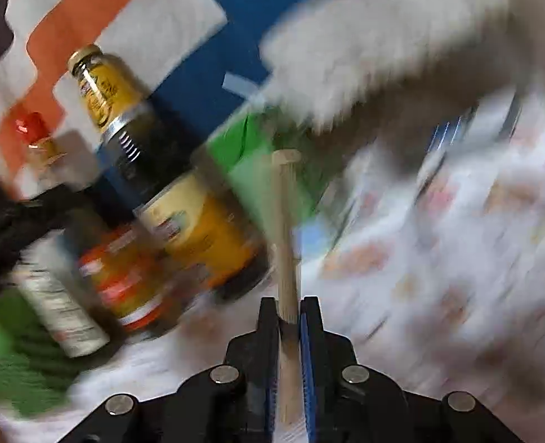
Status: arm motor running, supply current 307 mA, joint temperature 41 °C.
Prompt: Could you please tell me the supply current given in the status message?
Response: It is 307 mA.

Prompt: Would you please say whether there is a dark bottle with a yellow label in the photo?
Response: Yes, there is.

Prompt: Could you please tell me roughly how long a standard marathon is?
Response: A standard marathon is about 42.2 kilometres long.

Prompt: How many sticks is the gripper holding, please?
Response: The gripper is holding one stick.

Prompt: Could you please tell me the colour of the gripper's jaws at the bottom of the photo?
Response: The gripper's jaws are black.

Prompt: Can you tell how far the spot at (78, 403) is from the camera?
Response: 320 mm

